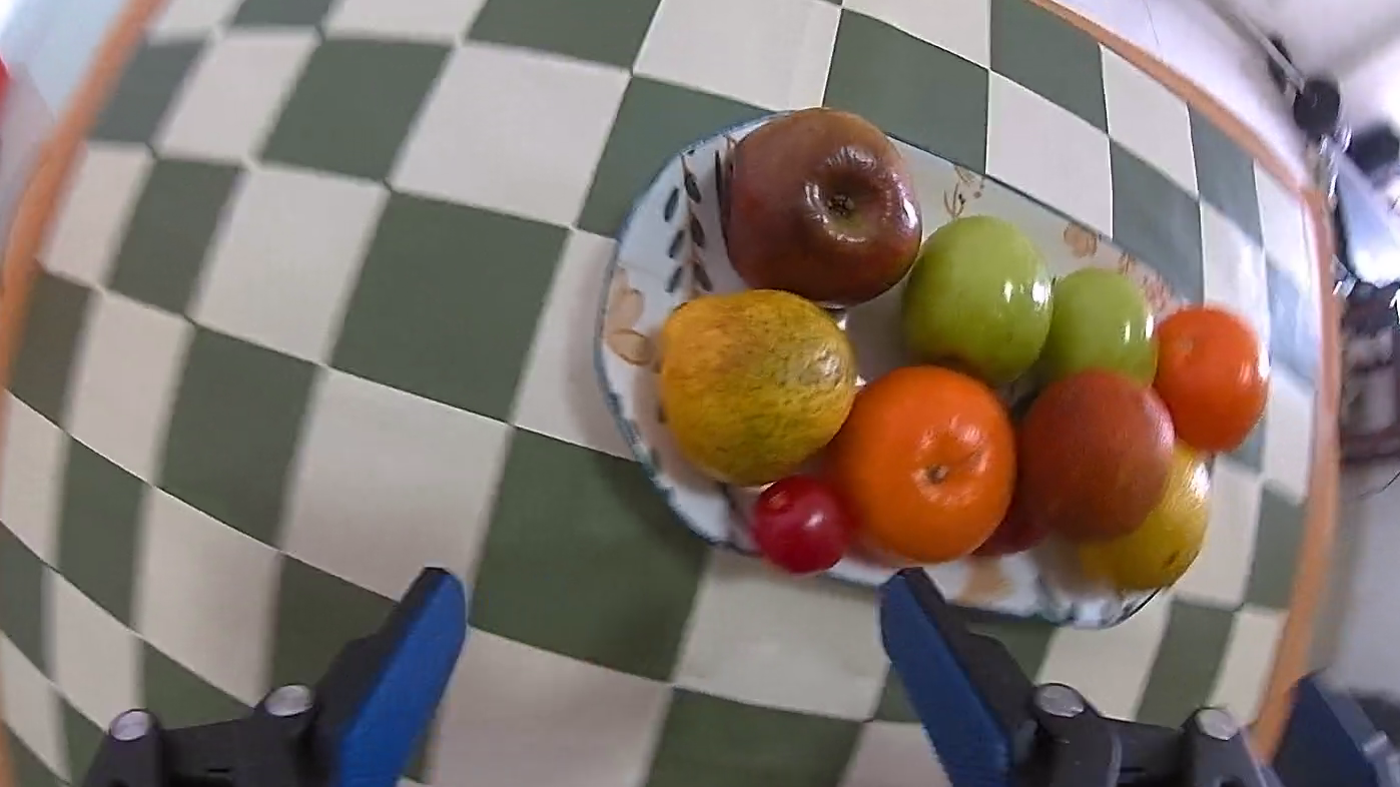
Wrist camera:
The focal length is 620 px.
Q1. Would the speckled yellow-green fruit at [756, 382] make it through a 0.08 meters-wide passage? True or false?
A1. true

Q2. What distance is the speckled yellow-green fruit at [756, 382] from the camera at? Tell me briefly.
A2. The estimated depth of the speckled yellow-green fruit at [756, 382] from the camera is 0.158 meters.

Q3. How far does the camera sit from the dark red apple at [826, 207]? Tell me briefly.
A3. The dark red apple at [826, 207] appears at a camera distance of 0.164 meters.

Q4. How wide is the small red cherry-like fruit at [801, 523] where the fingers would close on it? Tell me briefly.
A4. The small red cherry-like fruit at [801, 523] measures 0.027 meters across.

